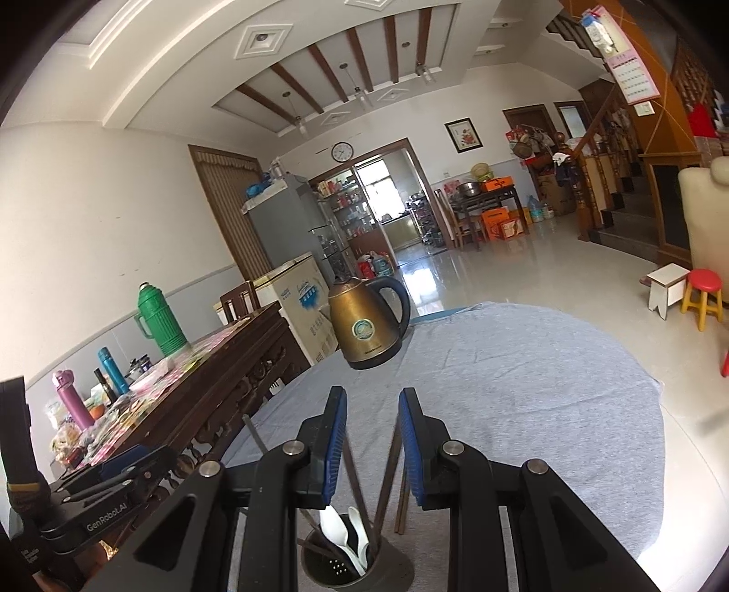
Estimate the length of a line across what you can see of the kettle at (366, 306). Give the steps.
True size ≈ 21.8 cm
Edges: (351, 277), (392, 356)
Size in the image = √((392 - 351)² + (356 - 277)²) = 89 px
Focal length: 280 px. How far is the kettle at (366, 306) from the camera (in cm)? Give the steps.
Depth = focal length × true size / size in the image = 280 × 21.8 / 89 = 68.6 cm
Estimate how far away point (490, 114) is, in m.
3.435
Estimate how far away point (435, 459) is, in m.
0.077
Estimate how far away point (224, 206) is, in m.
2.484
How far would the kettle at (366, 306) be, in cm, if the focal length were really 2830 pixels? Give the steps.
Depth = focal length × true size / size in the image = 2830 × 21.8 / 89 = 693.2 cm
